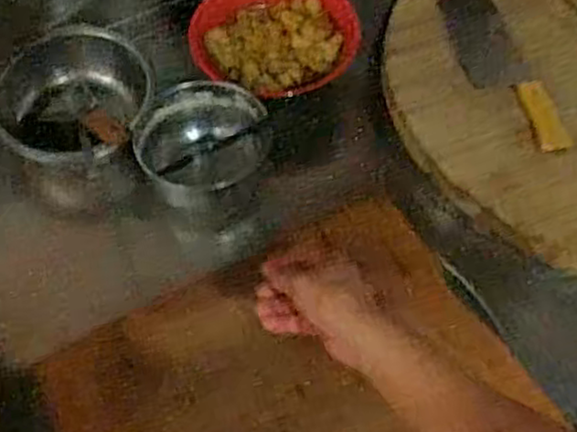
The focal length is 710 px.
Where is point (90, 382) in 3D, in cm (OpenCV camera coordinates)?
(-19.7, 16.6, 69.0)

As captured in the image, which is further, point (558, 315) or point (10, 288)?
point (10, 288)

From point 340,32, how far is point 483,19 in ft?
0.577

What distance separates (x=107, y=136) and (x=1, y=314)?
0.862 ft

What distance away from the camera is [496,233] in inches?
31.79

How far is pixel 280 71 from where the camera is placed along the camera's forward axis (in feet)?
3.041

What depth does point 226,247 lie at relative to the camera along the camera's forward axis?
2.819 feet

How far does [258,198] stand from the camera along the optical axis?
2.817 feet

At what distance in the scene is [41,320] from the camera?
85.5 cm

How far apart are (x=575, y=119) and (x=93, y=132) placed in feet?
1.974

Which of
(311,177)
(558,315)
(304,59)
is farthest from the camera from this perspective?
(304,59)

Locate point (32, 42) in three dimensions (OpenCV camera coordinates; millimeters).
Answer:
(-325, -221, 860)

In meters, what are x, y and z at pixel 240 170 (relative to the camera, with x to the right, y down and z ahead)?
(-0.059, -0.055, 0.859)

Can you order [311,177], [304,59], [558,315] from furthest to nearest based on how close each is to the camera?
1. [304,59]
2. [311,177]
3. [558,315]

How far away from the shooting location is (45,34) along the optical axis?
866 mm

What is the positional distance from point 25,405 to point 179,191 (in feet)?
1.004

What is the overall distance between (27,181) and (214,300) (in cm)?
32.5

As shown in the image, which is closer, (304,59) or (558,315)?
(558,315)

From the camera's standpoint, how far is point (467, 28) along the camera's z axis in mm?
949

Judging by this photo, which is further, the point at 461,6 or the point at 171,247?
the point at 461,6

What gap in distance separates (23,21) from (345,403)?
59.2 cm

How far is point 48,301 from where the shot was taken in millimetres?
855

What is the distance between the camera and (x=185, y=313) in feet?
2.305
